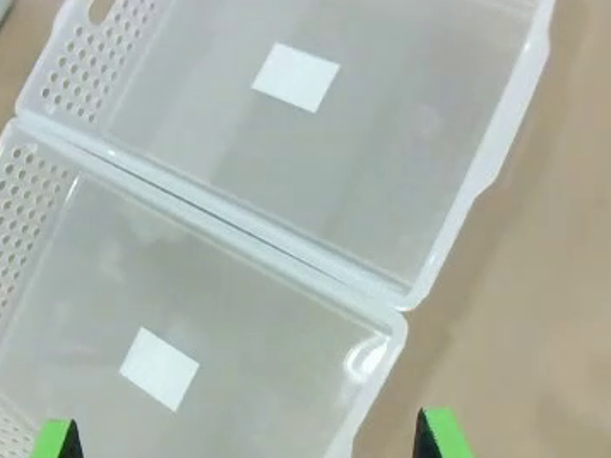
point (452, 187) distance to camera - 34.3 cm
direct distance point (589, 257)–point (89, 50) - 34.2 cm
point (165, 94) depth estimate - 42.2 cm
